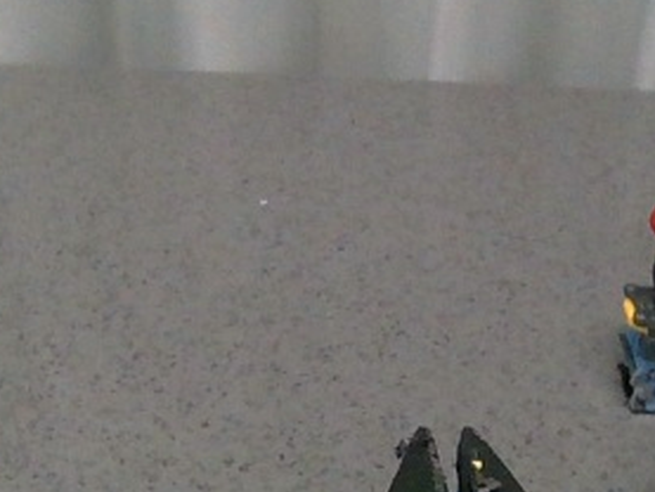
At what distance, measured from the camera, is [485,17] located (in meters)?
0.62

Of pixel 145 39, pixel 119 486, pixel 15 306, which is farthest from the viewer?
pixel 145 39

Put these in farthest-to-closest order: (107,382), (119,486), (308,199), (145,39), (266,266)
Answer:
(145,39), (308,199), (266,266), (107,382), (119,486)

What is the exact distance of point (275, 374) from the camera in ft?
1.20

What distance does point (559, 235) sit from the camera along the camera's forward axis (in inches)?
18.34

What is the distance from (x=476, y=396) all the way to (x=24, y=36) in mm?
448

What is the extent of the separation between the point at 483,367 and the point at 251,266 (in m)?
0.12

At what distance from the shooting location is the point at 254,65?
65.7 centimetres

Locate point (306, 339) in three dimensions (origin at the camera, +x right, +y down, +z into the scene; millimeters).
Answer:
(-9, 38, 386)

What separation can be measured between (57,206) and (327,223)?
13.7 cm

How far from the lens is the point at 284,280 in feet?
1.40

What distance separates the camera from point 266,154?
54.1 centimetres

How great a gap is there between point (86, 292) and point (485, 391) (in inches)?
6.96

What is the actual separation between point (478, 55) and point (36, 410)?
406 mm

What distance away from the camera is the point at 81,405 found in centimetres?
34.8

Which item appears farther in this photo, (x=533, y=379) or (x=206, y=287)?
(x=206, y=287)

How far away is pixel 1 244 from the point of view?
44.6 cm

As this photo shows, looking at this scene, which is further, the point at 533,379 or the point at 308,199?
the point at 308,199

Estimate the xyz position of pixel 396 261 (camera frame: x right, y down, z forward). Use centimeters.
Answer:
(3.2, 0.7, 44.2)

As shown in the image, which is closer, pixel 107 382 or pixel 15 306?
pixel 107 382

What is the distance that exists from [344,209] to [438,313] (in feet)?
0.33

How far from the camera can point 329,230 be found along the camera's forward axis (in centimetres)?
46.5

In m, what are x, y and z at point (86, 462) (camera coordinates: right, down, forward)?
(-0.082, 0.074, 0.322)
